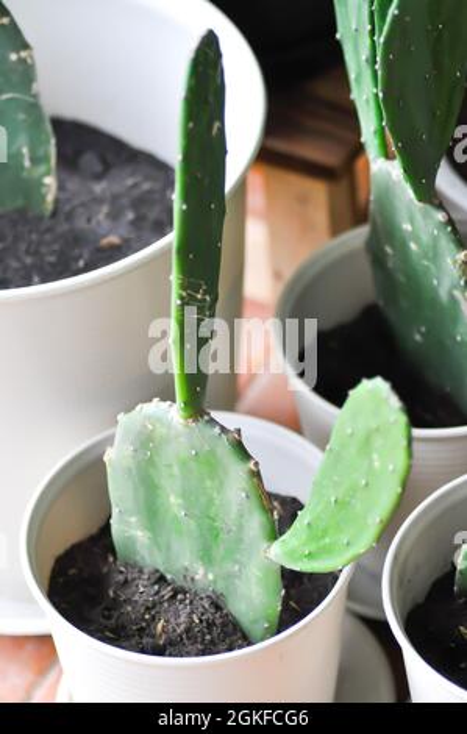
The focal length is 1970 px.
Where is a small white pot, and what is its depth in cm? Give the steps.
Position in the image: (194, 675)
Edges: (25, 519), (335, 669)
Apparent span = sqrt((335 - 25)^2 + (669 - 519)^2) = 344 px
Physical span ≈ 14.1 cm
Depth = focal length * physical span / apparent span = 1970 * 14.1 / 344 = 80.7 cm
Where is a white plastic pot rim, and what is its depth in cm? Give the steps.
Position in the image: (139, 655)
Edges: (21, 533), (311, 620)
Apparent span = sqrt((311 - 21)^2 + (620 - 533)^2) = 303 px
Physical span ≈ 12.6 cm
Depth = focal length * physical span / apparent span = 1970 * 12.6 / 303 = 81.9 cm
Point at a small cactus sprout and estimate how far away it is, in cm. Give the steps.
Position in the image: (181, 444)
Edges: (200, 41), (200, 589)
Apparent span = 589 - 41 = 548 px
Physical span ≈ 21.6 cm
Depth = focal length * physical span / apparent span = 1970 * 21.6 / 548 = 77.6 cm
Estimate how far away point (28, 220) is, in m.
0.934
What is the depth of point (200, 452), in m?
0.765
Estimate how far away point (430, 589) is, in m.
0.838
